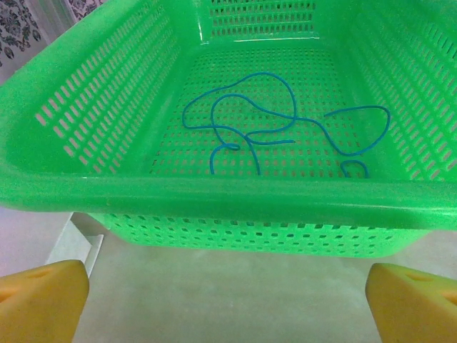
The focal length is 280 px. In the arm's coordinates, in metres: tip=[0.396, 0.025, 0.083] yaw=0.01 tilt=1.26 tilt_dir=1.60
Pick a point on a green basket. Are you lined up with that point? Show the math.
Green basket: at (96, 141)
Where the gripper would land if lowered straight down: (234, 339)
Offset right in the picture ≈ -0.095 m
Offset up in the picture ≈ 0.114 m
Picture right, in the arm's axes = (cos(yaw), sin(yaw)) = (cos(0.01), sin(0.01)) = (1.000, 0.010)
Picture up, in the arm's axes = (-sin(yaw), cos(yaw)) = (-0.010, 1.000)
Move = offset right × picture right + offset up × picture up = -0.095 × (1.000, 0.010) + 0.114 × (-0.010, 1.000) = (-0.096, 0.113) m
Goal = tip + move = (0.396, 0.025) + (-0.096, 0.113) = (0.300, 0.138) m
Distance to move = √((-0.096)² + 0.113²) = 0.148 m
Lined up (within 0.02 m)? 0.148 ≥ 0.02, so no
